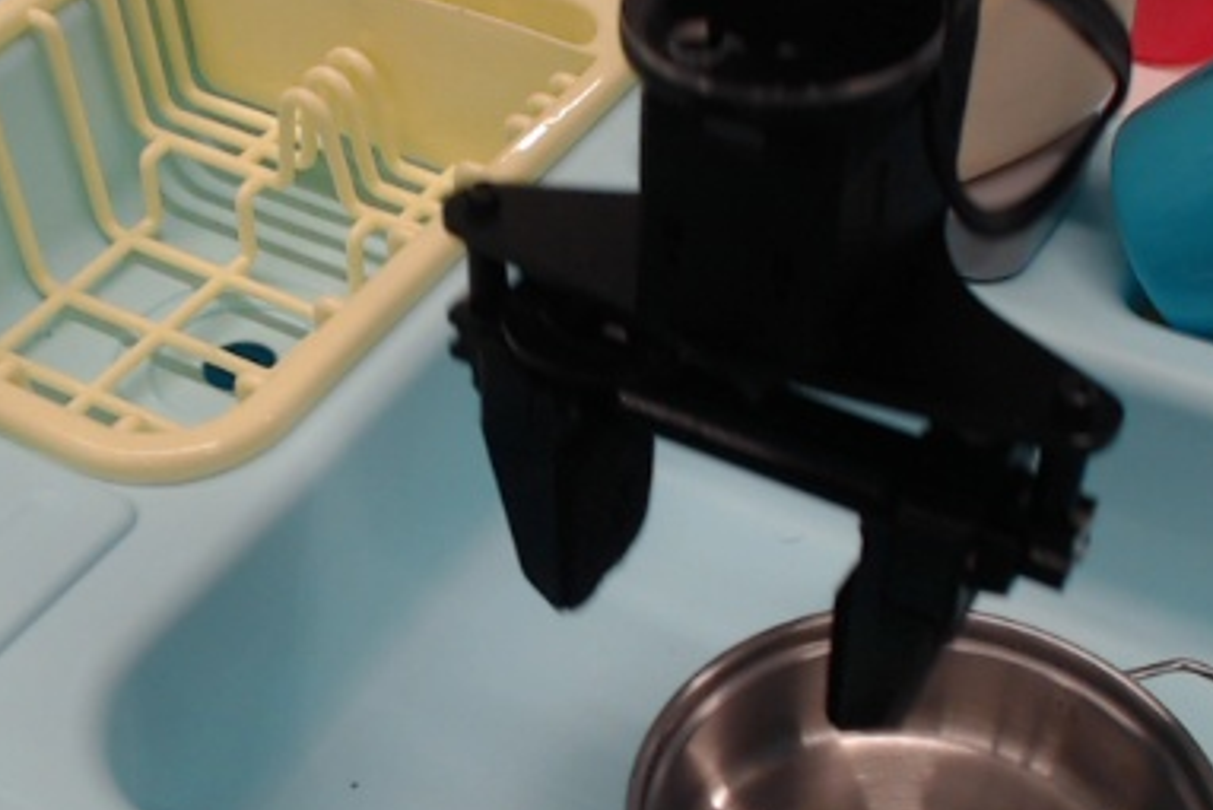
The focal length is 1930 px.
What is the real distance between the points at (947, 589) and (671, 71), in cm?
8.2
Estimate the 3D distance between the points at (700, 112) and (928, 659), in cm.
9.0
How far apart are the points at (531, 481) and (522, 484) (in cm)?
0.2
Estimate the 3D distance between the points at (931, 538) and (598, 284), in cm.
5.8
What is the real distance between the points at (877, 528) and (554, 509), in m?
0.056
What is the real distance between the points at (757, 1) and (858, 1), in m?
0.012
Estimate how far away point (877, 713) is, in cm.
28.7
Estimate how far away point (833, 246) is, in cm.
24.3
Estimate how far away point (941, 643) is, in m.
0.271
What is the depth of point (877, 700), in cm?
28.5
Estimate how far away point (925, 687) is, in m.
0.280
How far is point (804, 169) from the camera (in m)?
0.236
